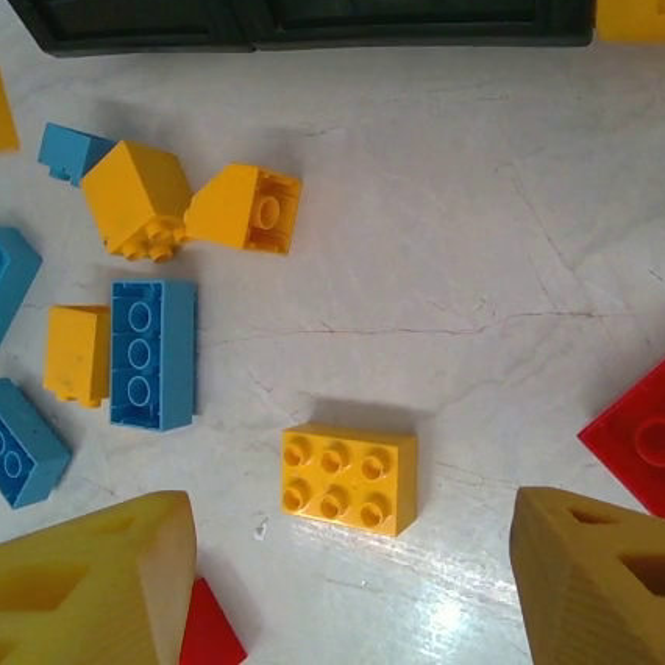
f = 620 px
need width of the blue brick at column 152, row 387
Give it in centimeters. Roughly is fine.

~4 centimeters

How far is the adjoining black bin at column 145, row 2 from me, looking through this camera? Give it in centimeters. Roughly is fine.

~24 centimeters

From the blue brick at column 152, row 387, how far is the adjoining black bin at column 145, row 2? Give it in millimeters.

~158 millimeters

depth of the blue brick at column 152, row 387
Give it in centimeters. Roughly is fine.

~26 centimeters

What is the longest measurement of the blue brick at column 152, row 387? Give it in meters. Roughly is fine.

~0.06 meters

